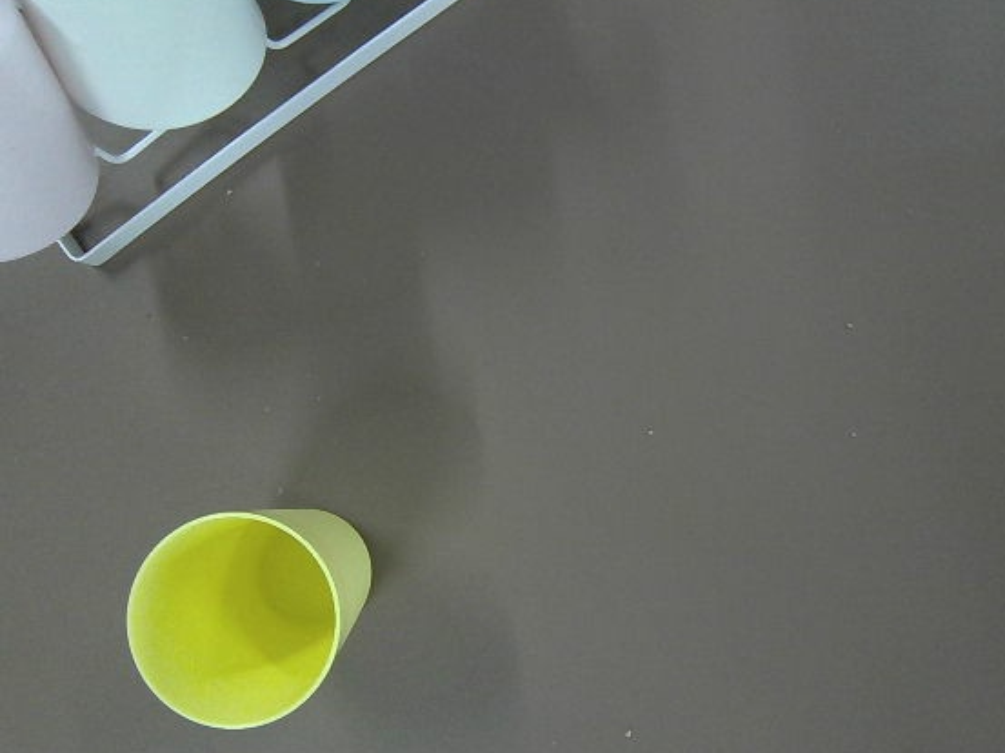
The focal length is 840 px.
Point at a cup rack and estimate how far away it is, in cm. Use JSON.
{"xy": [295, 122], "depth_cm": 38.3}
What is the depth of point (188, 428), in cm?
37.8
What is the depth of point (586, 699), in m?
0.373
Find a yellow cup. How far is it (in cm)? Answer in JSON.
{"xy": [246, 617], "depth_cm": 35.3}
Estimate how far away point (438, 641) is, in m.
0.374
